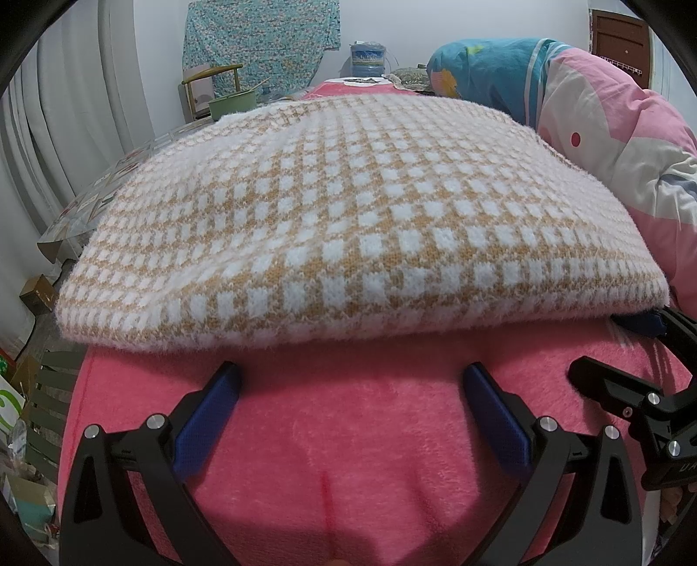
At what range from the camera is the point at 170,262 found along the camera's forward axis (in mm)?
159

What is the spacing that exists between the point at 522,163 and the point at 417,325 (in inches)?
6.36

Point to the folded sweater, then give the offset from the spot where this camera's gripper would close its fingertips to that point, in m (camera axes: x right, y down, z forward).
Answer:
(349,227), offset (0.002, -0.065, 0.000)

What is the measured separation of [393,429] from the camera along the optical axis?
0.323 ft

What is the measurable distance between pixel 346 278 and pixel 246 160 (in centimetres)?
14.0

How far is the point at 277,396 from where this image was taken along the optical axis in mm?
114

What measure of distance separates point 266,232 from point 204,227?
5.4 cm

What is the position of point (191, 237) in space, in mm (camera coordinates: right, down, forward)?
(-110, -37, 166)

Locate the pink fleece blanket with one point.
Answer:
(349, 436)

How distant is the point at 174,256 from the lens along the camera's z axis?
162 millimetres

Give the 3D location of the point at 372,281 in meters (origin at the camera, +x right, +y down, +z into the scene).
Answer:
(0.011, -0.003, 0.116)

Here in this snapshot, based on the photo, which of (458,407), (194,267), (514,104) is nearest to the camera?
(458,407)

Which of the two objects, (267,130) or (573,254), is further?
(267,130)

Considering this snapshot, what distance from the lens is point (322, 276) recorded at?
0.382ft

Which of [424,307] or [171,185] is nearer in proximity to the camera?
[424,307]

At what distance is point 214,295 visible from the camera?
11.9 centimetres

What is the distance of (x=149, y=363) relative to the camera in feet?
0.417

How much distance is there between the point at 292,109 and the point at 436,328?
29.0cm

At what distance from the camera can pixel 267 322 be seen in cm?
11.8
